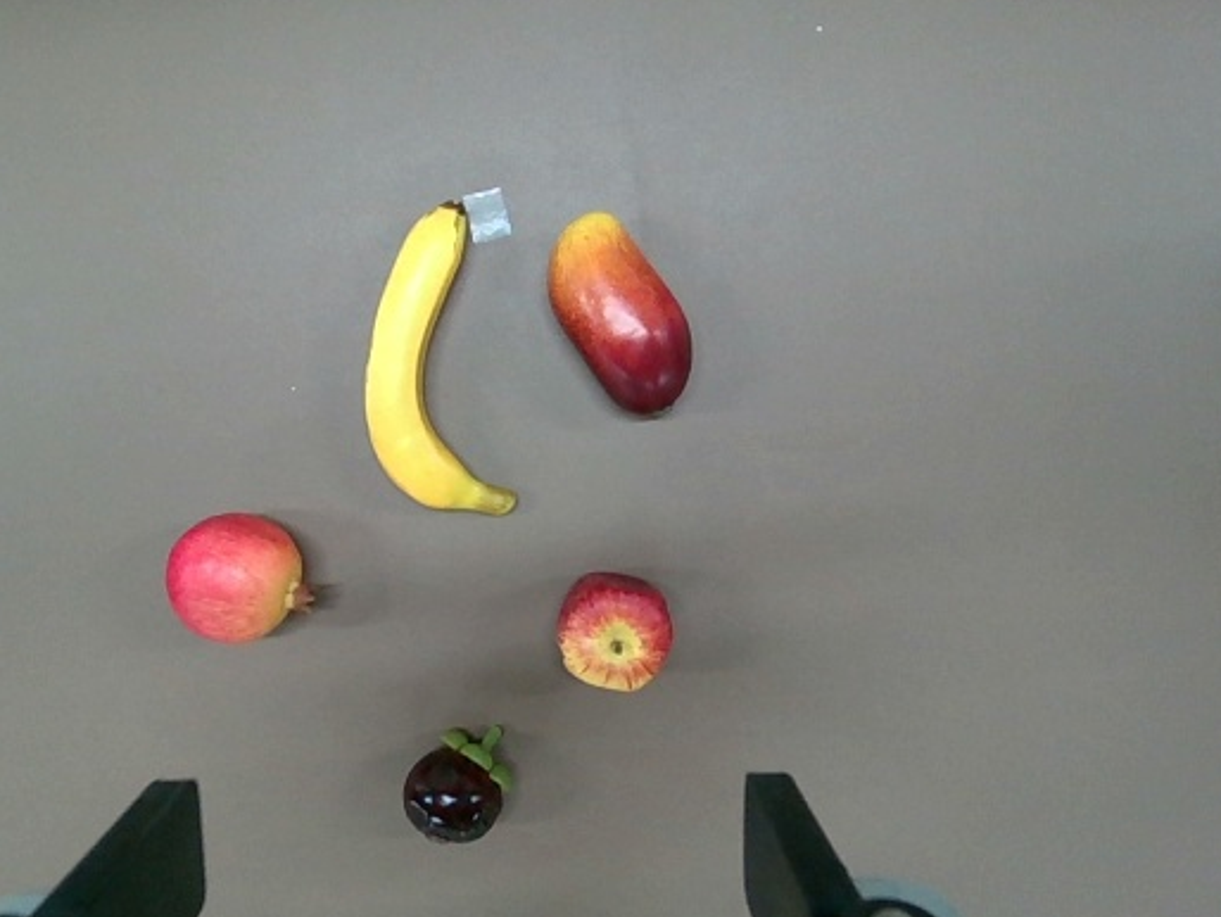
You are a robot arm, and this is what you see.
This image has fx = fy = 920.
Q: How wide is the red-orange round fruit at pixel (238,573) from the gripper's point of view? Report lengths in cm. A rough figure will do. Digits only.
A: 8
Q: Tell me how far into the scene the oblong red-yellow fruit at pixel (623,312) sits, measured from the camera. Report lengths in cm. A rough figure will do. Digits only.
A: 51
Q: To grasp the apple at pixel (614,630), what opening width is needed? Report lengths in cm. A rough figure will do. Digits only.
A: 7
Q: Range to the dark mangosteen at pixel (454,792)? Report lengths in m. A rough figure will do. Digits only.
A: 0.55
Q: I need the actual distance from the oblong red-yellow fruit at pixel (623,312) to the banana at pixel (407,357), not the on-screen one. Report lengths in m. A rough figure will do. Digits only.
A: 0.13
